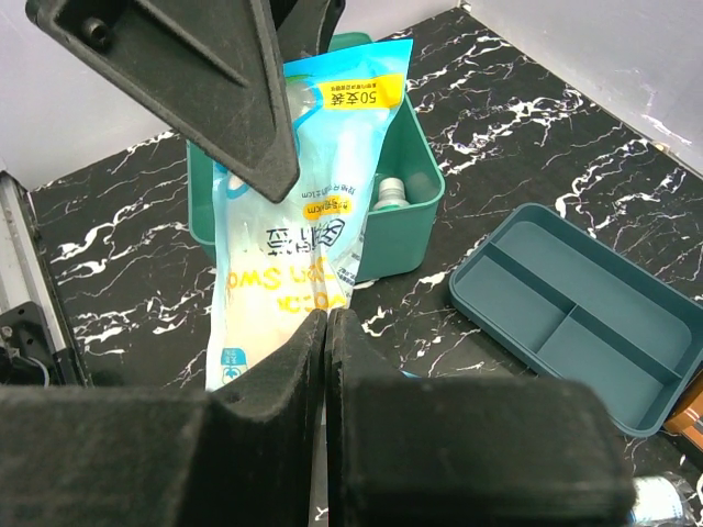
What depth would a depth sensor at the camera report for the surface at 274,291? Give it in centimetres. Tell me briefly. About 15.7 cm from the camera.
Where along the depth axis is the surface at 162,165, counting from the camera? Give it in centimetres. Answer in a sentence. Its depth is about 55.4 cm.
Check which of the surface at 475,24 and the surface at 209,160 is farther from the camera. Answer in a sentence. The surface at 475,24 is farther.
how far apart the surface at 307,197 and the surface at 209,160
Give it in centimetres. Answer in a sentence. It comes to 32.1 cm.
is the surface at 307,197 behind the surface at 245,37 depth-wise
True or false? true
